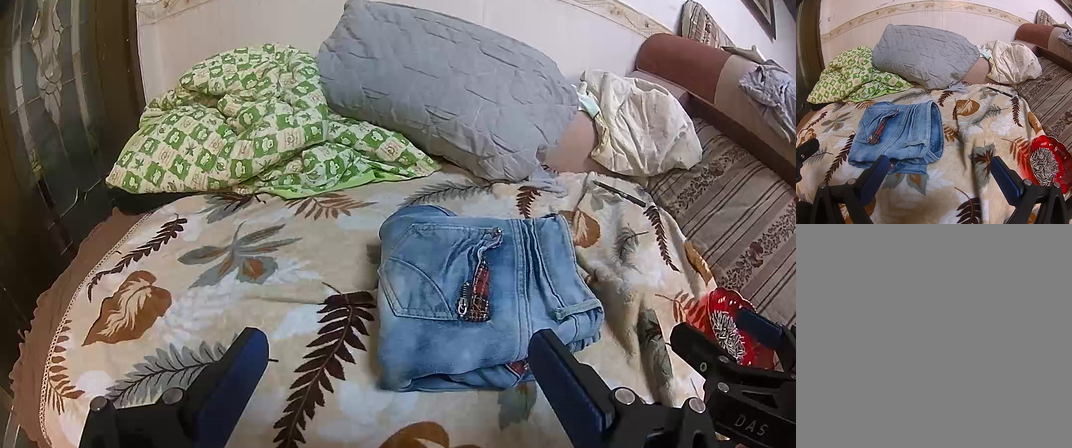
Prompt: nearer the camera? pixel (x=872, y=42) or the cream pillow at (x=1012, y=62)
Response: The cream pillow at (x=1012, y=62)

Prompt: In this image, which is closer: the pen at (x=999, y=91) or pixel (x=995, y=26)?
Response: The pen at (x=999, y=91)

Prompt: Estimate the camera's range to pixel (x=885, y=161).
Response: Roughly 98 millimeters

